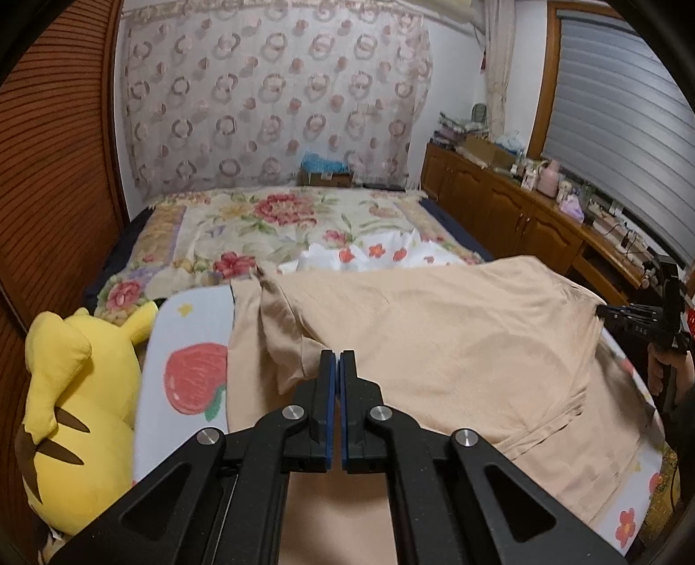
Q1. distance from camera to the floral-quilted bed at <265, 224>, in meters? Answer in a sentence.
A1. Seen from the camera, the floral-quilted bed at <265, 224> lies at a depth of 0.934 m.

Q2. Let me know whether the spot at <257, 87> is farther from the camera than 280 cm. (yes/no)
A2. no

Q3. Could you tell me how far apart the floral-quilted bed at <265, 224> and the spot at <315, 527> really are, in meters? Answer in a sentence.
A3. From the floral-quilted bed at <265, 224> to the spot at <315, 527> it is 0.932 m.

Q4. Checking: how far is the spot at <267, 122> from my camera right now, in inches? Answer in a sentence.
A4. The range from the camera to the spot at <267, 122> is 60.9 in.

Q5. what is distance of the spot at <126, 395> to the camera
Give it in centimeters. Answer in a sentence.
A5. From the viewpoint of this photo, the spot at <126, 395> is 29.2 cm away.

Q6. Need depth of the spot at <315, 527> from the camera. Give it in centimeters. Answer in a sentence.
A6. From the lens, the spot at <315, 527> is about 11.7 cm away.

